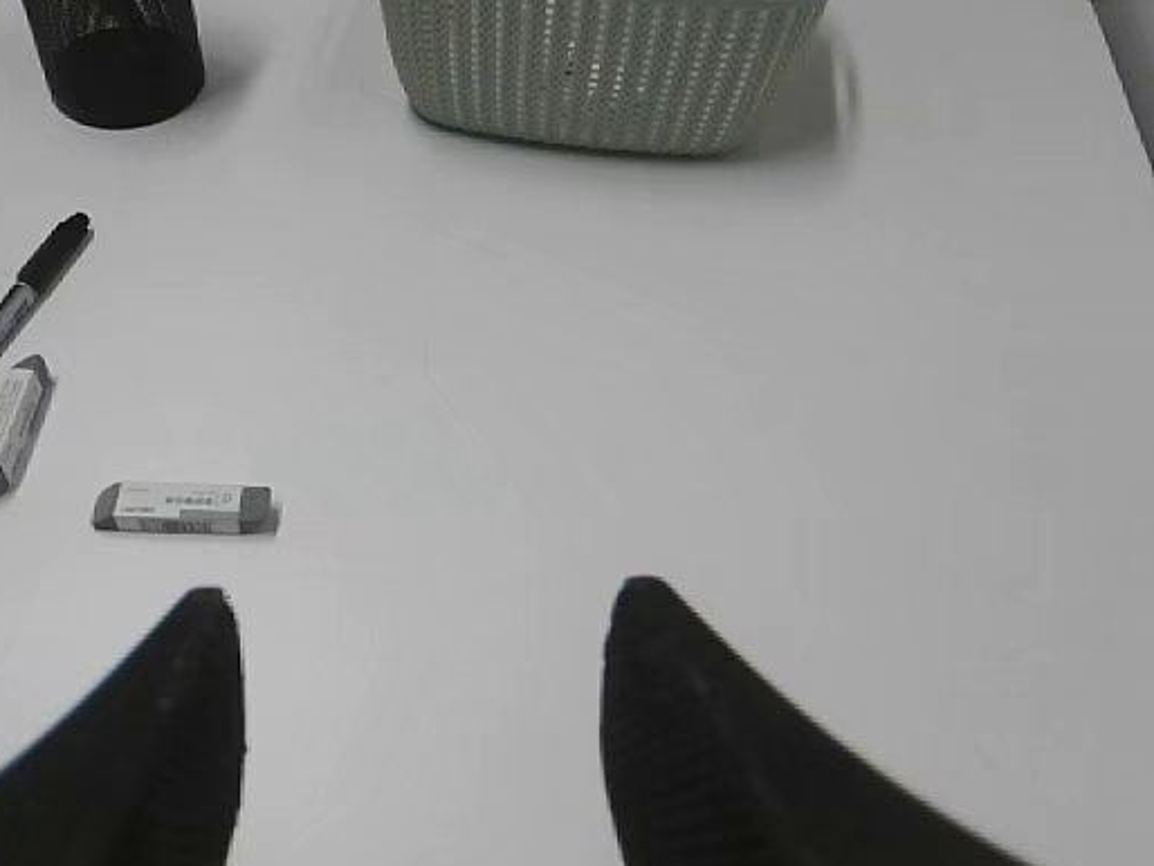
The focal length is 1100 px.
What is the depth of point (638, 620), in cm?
10.7
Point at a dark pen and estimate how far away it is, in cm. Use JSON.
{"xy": [63, 245], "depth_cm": 46.2}
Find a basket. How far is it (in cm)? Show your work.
Position in the image: (607, 45)
Opposite edges: (391, 49), (798, 49)
Size in the image = 798 − 391 = 407 px
Physical size ≈ 17.3 cm
Depth = focal length × physical size / size in the image = 1100 × 17.3 / 407 = 46.8 cm
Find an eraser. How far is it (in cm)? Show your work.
Position in the image: (129, 505)
Opposite edges: (95, 506), (270, 510)
Size in the image = √((270 − 95)² + (510 − 506)²) = 175 px
Physical size ≈ 6.2 cm
Depth = focal length × physical size / size in the image = 1100 × 6.2 / 175 = 39.0 cm
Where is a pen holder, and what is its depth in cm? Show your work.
Position in the image: (108, 5)
Opposite edges: (37, 42), (194, 14)
Size in the image = √((194 − 37)² + (42 − 14)²) = 159 px
Physical size ≈ 7.1 cm
Depth = focal length × physical size / size in the image = 1100 × 7.1 / 159 = 49.1 cm
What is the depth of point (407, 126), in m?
0.517
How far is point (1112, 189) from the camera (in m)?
0.487
